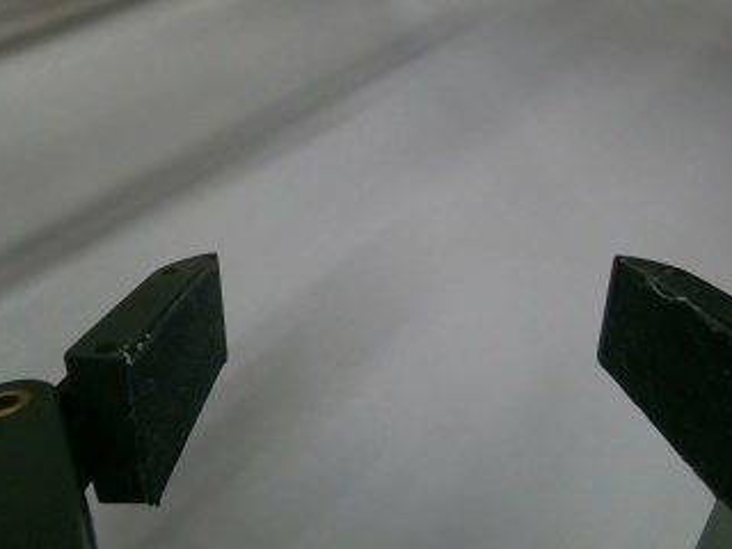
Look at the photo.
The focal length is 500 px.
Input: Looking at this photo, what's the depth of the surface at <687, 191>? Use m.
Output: around 0.225m
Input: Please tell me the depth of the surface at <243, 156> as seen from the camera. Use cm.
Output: around 16.2cm
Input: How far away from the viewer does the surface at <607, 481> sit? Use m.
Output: around 0.153m
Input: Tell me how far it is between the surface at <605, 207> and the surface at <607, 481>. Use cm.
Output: around 10.7cm
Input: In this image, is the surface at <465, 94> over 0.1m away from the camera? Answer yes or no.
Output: yes
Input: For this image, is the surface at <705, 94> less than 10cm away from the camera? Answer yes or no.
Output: no
